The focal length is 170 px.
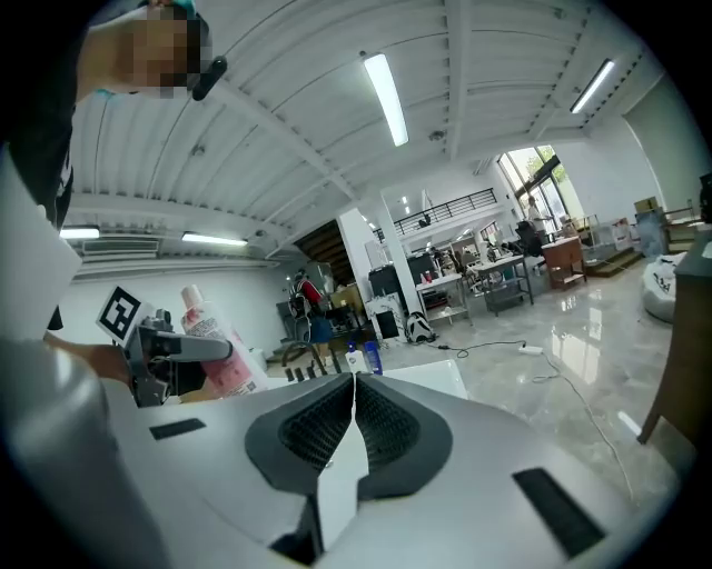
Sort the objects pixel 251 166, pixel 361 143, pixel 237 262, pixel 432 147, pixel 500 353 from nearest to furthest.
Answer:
1. pixel 500 353
2. pixel 251 166
3. pixel 361 143
4. pixel 432 147
5. pixel 237 262

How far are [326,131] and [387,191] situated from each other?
163.5 centimetres

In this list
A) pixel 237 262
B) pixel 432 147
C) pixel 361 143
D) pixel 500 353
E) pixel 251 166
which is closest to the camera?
pixel 500 353

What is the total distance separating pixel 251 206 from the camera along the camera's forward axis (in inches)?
90.90

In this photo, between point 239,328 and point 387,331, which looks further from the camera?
point 239,328

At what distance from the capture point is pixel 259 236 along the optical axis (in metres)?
2.615

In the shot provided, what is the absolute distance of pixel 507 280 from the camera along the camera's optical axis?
2.292 meters

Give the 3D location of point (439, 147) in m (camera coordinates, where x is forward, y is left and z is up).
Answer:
(2.158, -1.386, 2.326)

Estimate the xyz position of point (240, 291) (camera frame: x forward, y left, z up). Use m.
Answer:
(3.609, 2.815, -0.132)

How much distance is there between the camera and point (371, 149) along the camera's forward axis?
200.0cm

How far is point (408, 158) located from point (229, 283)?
4514mm

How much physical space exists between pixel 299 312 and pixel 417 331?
177.6cm

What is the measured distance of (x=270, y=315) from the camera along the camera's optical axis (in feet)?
13.734

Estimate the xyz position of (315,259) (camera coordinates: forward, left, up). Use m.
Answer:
(4.518, 1.143, 0.740)

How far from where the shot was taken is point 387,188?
2.736 m

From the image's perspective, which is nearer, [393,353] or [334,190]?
[393,353]

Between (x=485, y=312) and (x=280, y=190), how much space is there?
3.869 m

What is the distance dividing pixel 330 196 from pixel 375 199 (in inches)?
32.49

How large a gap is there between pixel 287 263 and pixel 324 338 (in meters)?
3.374

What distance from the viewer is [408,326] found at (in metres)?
2.427

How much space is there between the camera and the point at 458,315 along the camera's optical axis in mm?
2852

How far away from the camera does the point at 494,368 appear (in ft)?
3.710

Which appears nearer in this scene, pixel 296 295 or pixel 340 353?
pixel 296 295
